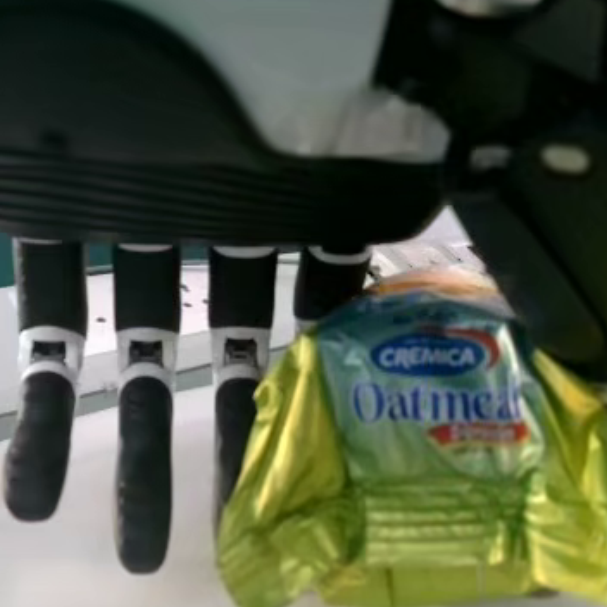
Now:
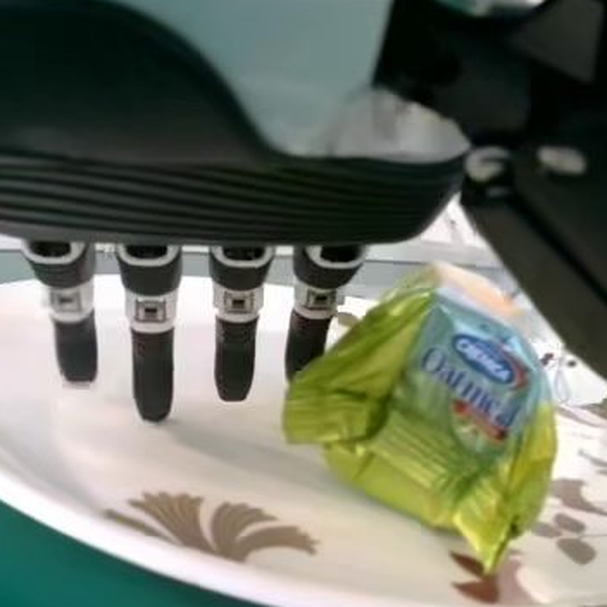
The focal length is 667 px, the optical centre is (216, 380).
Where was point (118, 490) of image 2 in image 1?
out of view
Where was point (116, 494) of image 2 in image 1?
out of view
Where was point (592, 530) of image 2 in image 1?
out of view
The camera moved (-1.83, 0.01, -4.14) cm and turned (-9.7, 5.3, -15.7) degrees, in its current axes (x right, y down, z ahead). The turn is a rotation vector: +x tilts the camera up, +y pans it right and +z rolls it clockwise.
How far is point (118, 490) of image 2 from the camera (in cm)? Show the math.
Match in image 1: out of view, so can't triangulate
Estimated depth ≈ 14.3 cm
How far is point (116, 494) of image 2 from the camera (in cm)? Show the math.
Match in image 1: out of view, so can't triangulate
Estimated depth ≈ 14.1 cm
